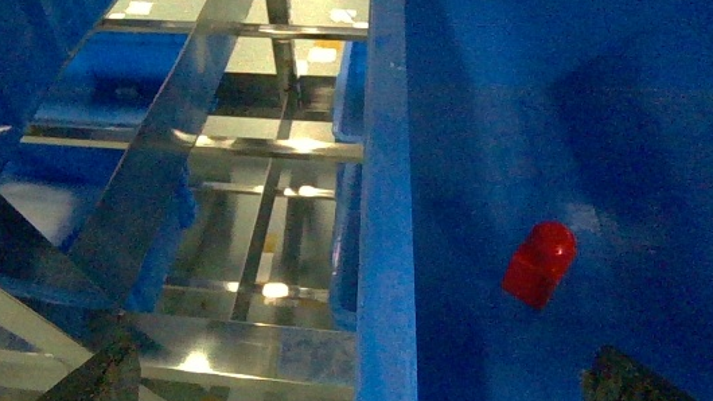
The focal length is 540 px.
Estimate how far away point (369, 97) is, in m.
0.245
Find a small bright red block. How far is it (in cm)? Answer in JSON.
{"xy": [538, 264], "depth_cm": 33.1}
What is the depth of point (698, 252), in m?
0.387
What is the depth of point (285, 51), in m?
1.031
